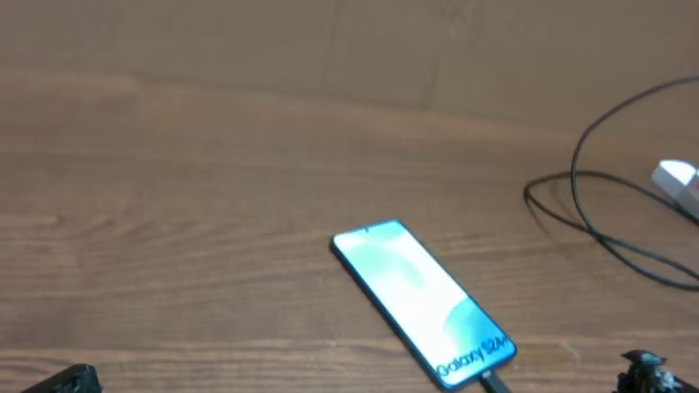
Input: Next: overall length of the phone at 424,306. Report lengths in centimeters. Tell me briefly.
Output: Somewhere around 15.7 cm.
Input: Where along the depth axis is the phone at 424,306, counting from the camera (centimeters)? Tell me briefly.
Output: 38.2 cm from the camera.
